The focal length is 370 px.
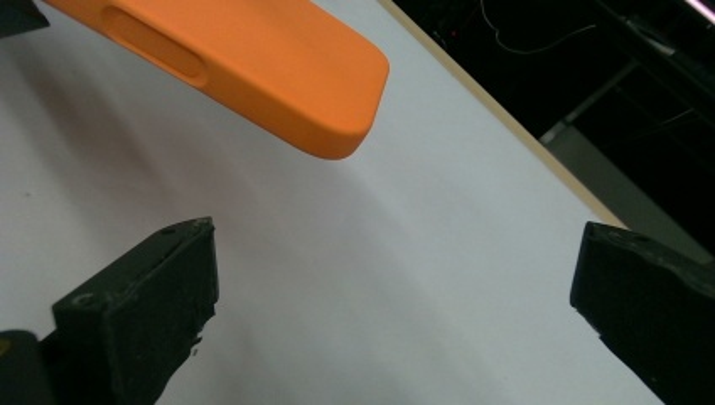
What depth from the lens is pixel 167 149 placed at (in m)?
0.18

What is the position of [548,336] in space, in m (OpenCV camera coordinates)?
(0.117, 0.081, 0.222)

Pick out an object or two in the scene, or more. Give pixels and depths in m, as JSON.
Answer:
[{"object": "case", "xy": [279, 70], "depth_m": 0.097}]

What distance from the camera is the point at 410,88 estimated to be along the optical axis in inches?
12.95

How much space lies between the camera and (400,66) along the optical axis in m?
0.34

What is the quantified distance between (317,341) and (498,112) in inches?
15.87

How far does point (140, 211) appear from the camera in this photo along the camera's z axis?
15.2cm

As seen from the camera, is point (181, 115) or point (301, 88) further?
point (181, 115)

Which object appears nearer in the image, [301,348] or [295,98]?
[295,98]

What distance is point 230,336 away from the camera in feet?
0.46

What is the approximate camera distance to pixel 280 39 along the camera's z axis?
0.11 meters

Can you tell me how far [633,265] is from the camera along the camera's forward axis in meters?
0.07

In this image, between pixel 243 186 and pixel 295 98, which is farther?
pixel 243 186

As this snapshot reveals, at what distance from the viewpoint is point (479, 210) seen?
26.8cm

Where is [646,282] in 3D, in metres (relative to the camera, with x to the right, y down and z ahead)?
(0.058, 0.016, 0.072)

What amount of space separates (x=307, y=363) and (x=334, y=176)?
0.11 metres

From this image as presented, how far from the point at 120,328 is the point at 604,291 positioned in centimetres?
9.5

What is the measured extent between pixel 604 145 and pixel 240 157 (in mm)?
1693
